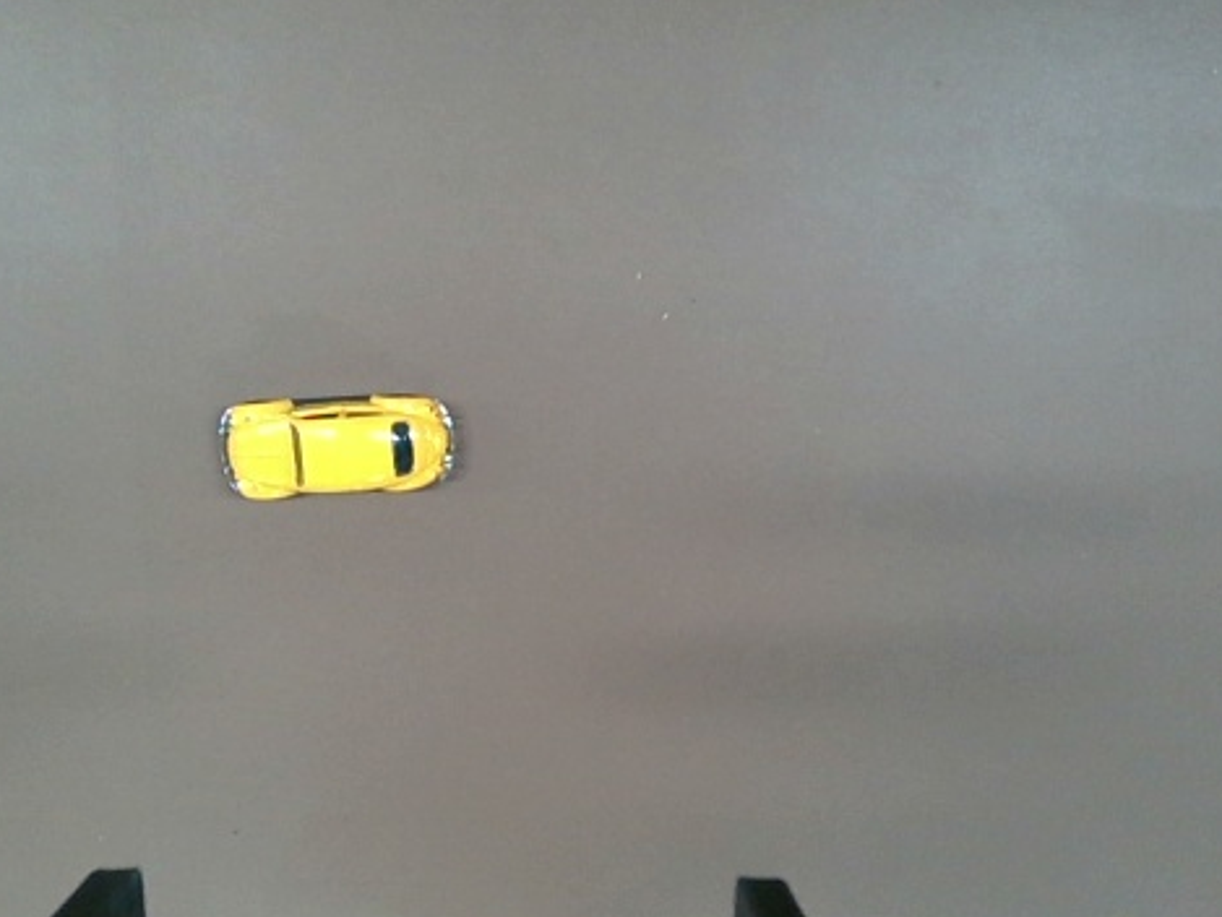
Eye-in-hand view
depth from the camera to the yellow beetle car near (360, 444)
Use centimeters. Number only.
46.8

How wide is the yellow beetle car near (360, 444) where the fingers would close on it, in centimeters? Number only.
4.4

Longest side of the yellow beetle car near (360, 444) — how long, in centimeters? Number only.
11.1

